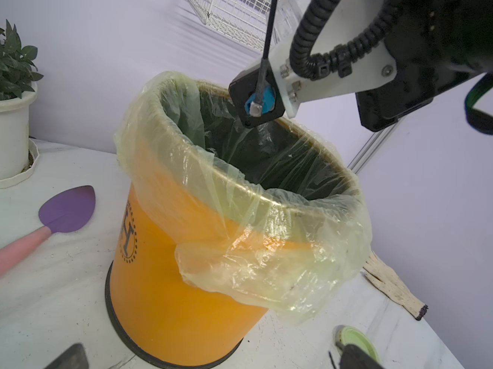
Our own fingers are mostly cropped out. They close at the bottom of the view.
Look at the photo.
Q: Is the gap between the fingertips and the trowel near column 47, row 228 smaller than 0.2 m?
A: no
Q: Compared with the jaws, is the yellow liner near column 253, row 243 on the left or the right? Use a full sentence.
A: The yellow liner near column 253, row 243 lies to the gripper's right.
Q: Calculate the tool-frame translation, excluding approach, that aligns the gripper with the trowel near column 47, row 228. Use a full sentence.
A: Shift 0.252 m left and 0.096 m down.
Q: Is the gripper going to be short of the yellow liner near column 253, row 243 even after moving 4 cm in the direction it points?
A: yes
